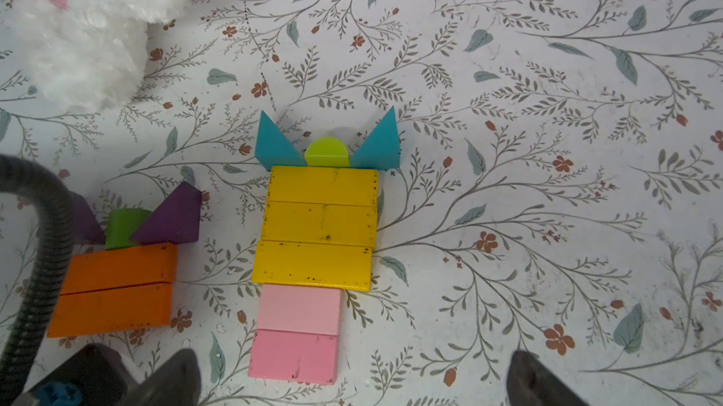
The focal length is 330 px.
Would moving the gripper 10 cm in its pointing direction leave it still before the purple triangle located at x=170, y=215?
yes
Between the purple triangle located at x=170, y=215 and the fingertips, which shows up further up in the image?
In the image, the purple triangle located at x=170, y=215 appears further up.
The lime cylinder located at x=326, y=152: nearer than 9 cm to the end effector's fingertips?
no
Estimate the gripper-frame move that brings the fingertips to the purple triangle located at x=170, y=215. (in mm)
You'd move 146 mm to the left, 50 mm down and 159 mm forward.
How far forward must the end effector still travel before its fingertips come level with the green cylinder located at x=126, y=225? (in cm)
Something like 16.7 cm.
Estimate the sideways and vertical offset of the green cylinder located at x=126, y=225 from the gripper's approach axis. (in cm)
The sideways and vertical offset from the gripper's axis to the green cylinder located at x=126, y=225 is 19.0 cm to the left and 6.5 cm down.
